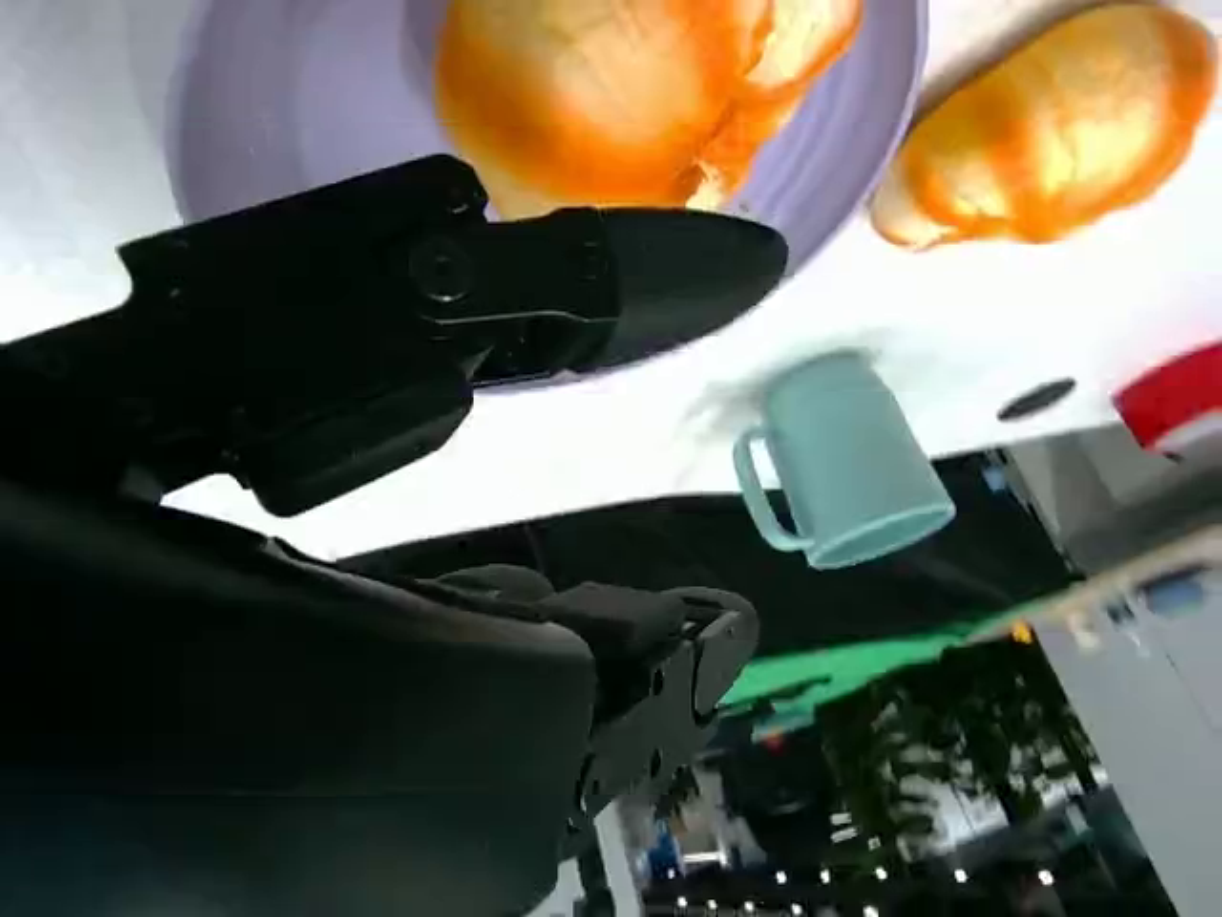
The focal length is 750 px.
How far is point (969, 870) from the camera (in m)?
3.856
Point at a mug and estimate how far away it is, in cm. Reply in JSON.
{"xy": [863, 488], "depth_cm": 36.7}
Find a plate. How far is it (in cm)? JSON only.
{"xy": [298, 94], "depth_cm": 17.9}
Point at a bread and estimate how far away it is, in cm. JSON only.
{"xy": [1072, 132], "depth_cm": 22.7}
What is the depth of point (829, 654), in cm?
88.1
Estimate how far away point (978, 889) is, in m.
3.860
